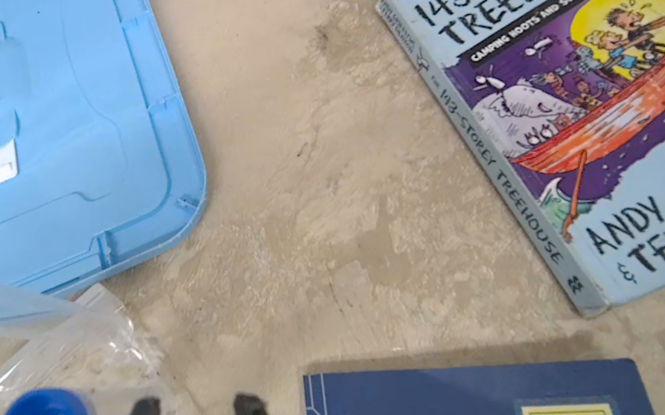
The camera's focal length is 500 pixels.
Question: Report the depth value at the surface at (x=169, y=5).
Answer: roughly 33.8 cm

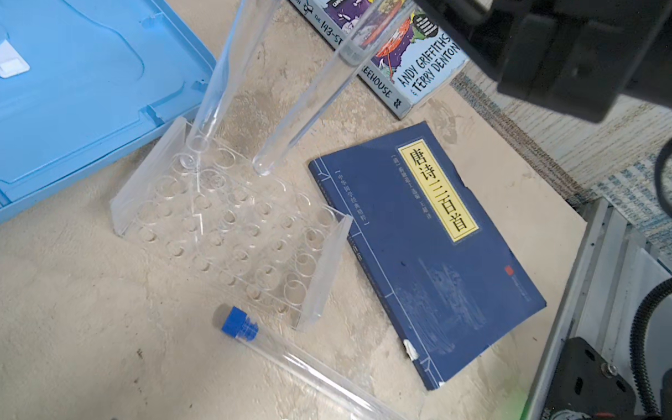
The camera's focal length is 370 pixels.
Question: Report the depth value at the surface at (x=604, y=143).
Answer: roughly 45.6 cm

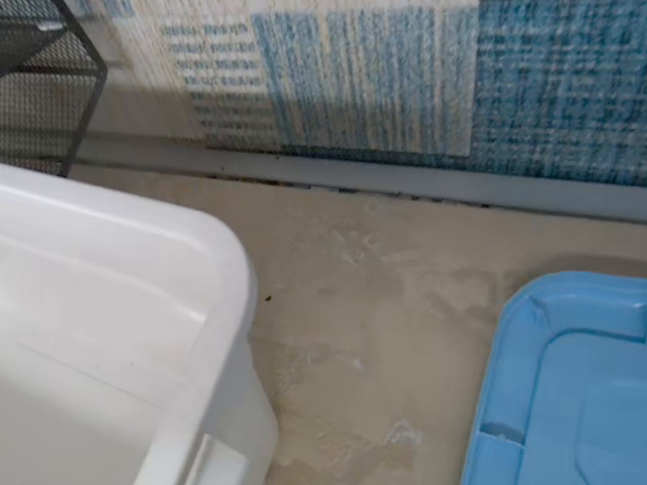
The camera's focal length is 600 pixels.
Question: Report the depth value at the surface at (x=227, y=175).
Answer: roughly 47.4 cm

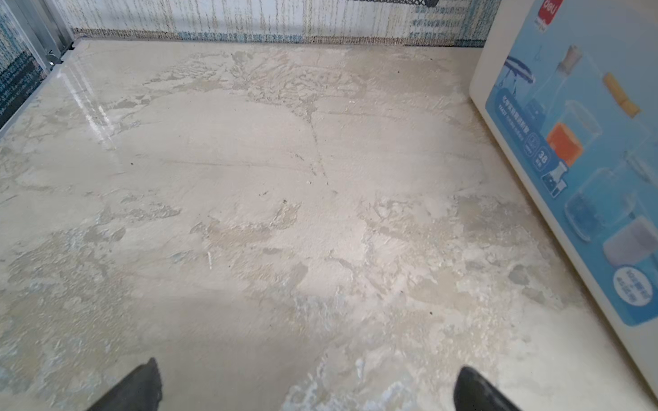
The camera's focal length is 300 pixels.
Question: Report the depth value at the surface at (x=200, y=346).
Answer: roughly 15.4 cm

